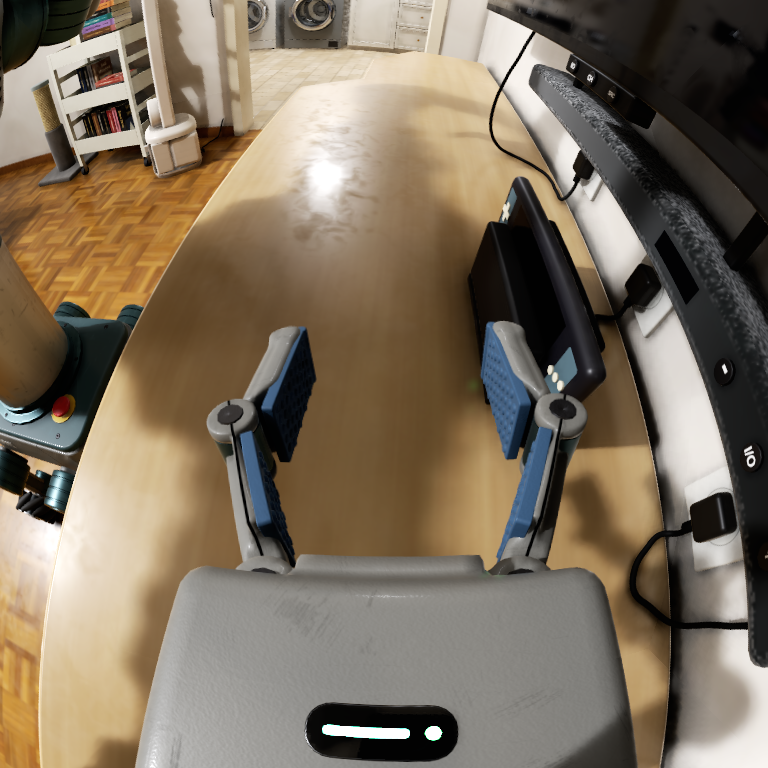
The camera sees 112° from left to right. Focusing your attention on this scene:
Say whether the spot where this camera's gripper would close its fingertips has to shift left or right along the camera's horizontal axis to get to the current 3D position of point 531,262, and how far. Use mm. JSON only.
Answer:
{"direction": "right", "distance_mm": 121}

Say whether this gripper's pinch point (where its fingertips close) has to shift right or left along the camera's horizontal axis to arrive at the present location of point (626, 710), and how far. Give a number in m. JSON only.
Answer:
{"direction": "right", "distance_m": 0.029}

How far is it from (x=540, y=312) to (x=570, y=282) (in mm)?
38

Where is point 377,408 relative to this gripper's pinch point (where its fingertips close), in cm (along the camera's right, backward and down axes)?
(-1.0, -19.1, 2.6)

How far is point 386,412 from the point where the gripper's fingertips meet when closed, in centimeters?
19.2

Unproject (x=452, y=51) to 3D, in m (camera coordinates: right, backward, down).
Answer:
(0.302, -1.269, -1.467)

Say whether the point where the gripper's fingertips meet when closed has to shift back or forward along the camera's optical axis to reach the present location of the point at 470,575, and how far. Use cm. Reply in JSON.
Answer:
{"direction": "back", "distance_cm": 8.0}

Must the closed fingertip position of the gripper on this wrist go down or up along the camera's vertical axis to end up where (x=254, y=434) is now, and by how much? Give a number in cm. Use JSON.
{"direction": "down", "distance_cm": 2.0}

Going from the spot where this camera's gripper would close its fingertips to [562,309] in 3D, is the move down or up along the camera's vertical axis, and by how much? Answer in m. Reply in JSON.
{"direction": "up", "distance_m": 0.047}

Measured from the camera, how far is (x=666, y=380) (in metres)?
0.34

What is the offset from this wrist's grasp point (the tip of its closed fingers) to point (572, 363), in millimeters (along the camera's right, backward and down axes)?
(120, -101, -8)

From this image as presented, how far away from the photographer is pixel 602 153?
0.34m

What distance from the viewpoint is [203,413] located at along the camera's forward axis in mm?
307

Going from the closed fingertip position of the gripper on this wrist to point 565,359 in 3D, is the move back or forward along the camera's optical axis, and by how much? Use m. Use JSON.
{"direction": "forward", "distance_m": 0.111}

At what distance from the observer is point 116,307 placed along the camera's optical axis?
102.8cm

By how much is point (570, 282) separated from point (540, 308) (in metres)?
0.04

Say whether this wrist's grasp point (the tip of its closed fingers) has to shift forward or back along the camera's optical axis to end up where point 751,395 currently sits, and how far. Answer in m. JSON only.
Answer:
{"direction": "forward", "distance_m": 0.026}

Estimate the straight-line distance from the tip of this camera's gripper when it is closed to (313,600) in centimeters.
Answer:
9.5

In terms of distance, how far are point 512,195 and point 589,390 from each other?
225mm

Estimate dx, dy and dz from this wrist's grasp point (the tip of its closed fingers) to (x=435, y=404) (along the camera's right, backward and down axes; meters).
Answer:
(0.040, -0.199, 0.023)
